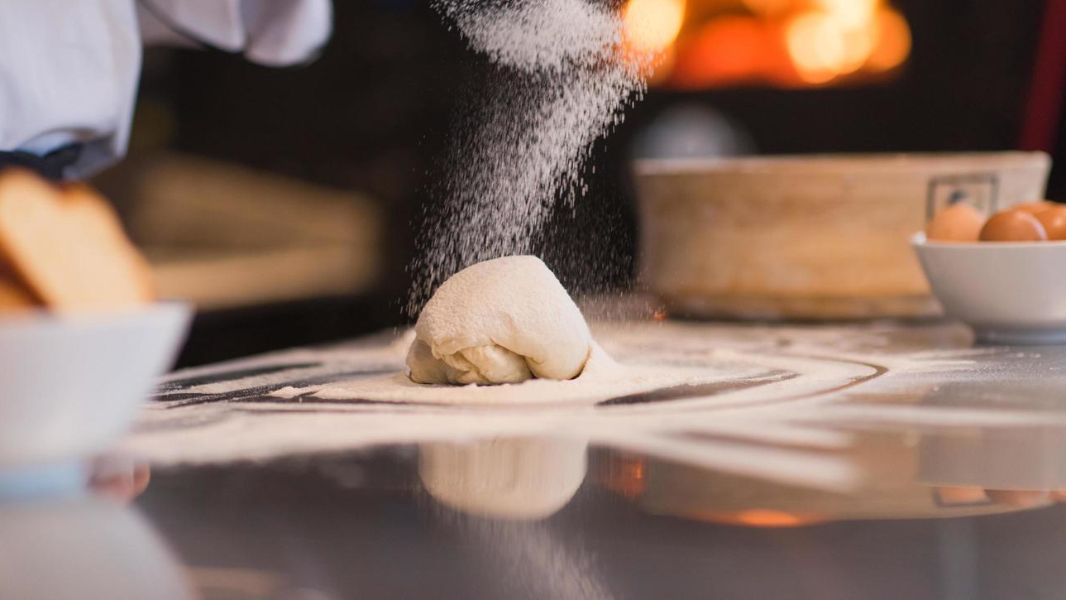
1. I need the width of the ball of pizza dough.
108mm
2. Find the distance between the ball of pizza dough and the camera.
1196mm
